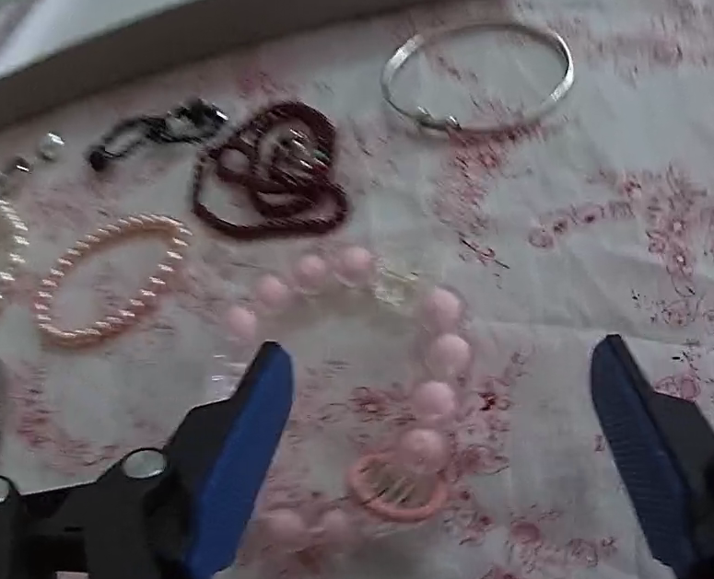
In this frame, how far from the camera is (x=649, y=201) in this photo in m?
0.153

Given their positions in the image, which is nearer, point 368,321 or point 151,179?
point 368,321

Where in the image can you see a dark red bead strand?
[268, 172]

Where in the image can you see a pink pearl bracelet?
(112, 282)

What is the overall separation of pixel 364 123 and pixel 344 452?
0.388 feet

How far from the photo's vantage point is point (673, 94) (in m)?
0.170

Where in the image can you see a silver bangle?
(475, 75)

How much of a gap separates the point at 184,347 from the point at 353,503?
2.89 inches

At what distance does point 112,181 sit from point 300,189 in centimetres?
9.6

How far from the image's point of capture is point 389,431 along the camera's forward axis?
5.68 inches

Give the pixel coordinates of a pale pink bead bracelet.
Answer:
(389, 361)

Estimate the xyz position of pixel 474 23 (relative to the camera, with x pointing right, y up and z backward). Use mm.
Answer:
(48, 111, -216)

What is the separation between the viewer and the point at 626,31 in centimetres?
19.2

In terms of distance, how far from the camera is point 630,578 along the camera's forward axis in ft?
0.353

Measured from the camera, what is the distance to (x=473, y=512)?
0.417 feet

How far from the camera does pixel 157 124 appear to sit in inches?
9.01

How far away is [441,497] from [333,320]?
0.060m

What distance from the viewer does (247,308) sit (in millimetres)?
173

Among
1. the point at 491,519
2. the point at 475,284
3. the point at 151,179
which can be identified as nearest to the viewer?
the point at 491,519

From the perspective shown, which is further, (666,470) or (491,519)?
(491,519)

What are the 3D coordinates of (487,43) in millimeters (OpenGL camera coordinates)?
(51, 98, -209)
